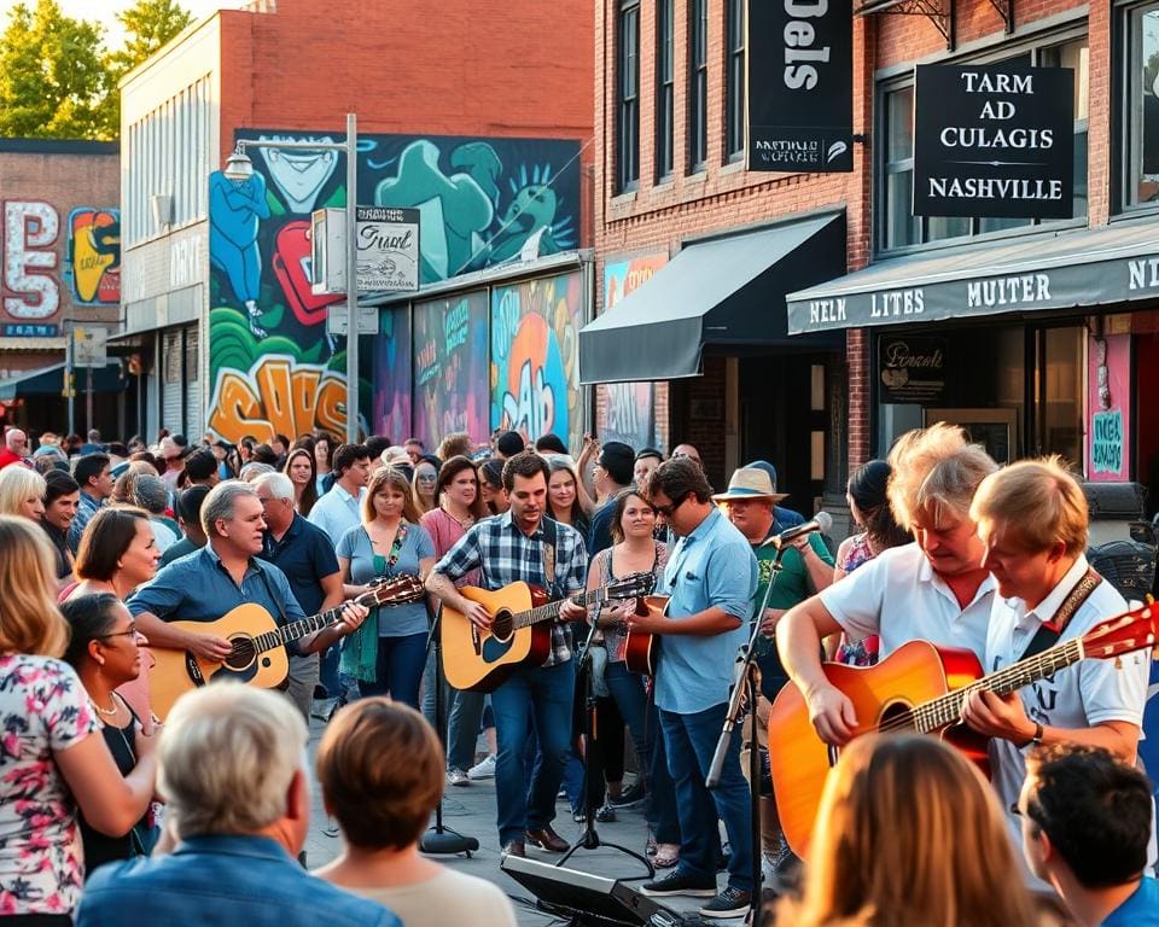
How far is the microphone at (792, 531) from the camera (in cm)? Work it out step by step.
Edges: (760, 545), (821, 523)
Real span across the line of sight: about 25.8 cm
Span in pixels = sqrt((821 - 760)^2 + (545 - 523)^2) = 65 px
Focal length: about 1970 px
Distance from the camera = focal length * real span / span in pixels = 1970 * 25.8 / 65 = 781.9 cm
